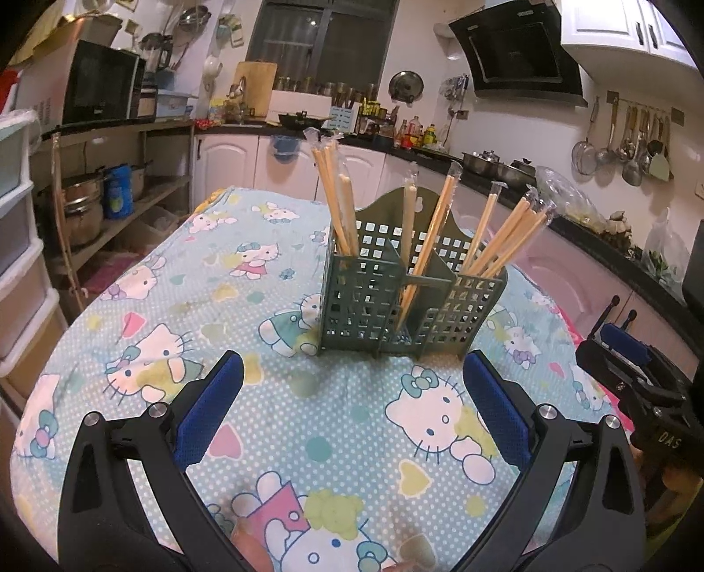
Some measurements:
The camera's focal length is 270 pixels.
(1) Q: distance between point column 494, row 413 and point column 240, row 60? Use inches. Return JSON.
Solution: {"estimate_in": 95.7}
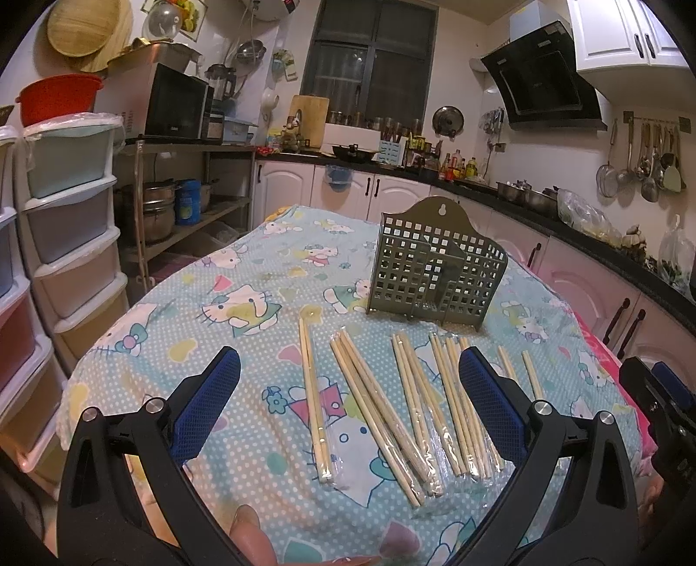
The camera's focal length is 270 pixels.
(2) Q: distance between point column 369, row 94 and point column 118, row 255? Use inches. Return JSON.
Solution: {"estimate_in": 91.9}
